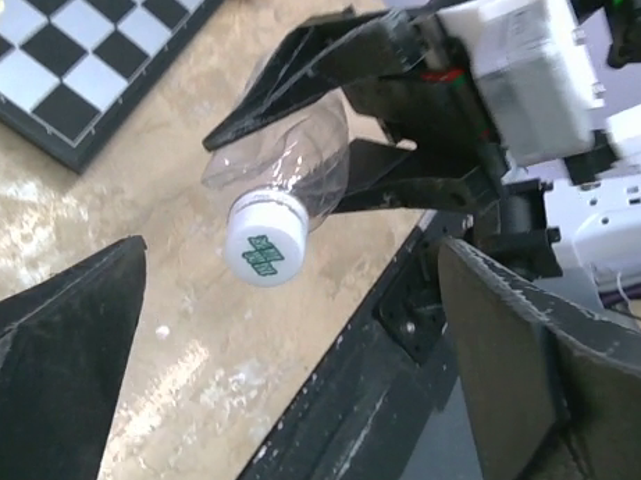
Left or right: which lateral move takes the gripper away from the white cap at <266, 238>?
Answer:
right
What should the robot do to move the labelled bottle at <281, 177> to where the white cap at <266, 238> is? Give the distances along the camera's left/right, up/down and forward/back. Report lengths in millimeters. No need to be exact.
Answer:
left by 4 millimeters / down by 21 millimeters / back by 26 millimeters
